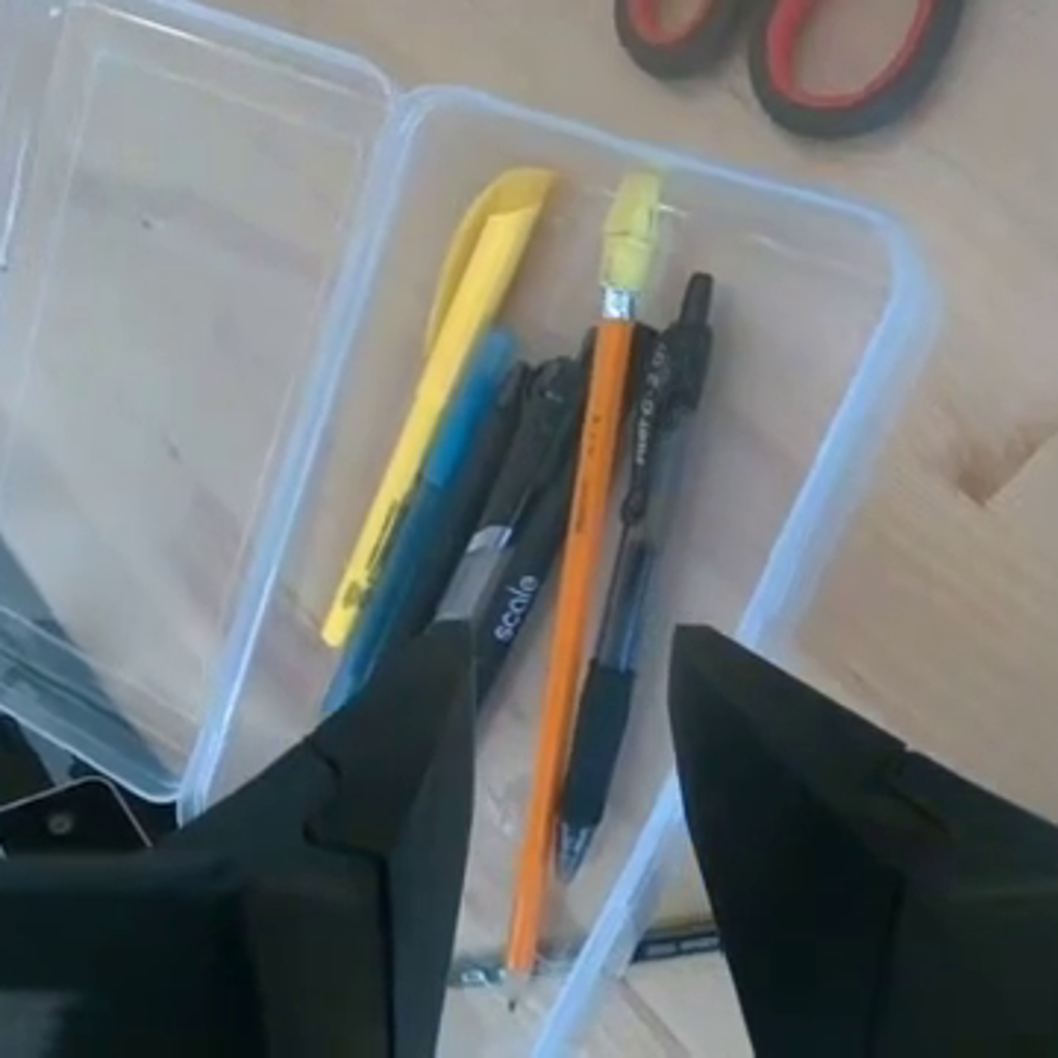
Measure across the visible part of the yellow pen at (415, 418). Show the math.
Actual size ≈ 13.3 cm
Opposite edges: (324, 639), (519, 169)
Apparent size = sqrt((519 - 324)^2 + (639 - 169)^2) = 509 px
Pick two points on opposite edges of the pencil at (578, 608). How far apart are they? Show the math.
Actual size ≈ 18.9 cm
Opposite edges: (528, 976), (637, 175)
Apparent size = sqrt((637 - 528)^2 + (976 - 175)^2) = 808 px
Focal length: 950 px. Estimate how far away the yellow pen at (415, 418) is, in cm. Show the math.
Depth = focal length * actual size / apparent size = 950 * 13.3 / 509 = 24.8 cm
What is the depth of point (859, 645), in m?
0.196
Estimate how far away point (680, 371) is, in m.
0.201
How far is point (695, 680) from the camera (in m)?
0.095
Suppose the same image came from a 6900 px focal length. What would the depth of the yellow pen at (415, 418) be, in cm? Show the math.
Depth = focal length * actual size / apparent size = 6900 * 13.3 / 509 = 180.3 cm
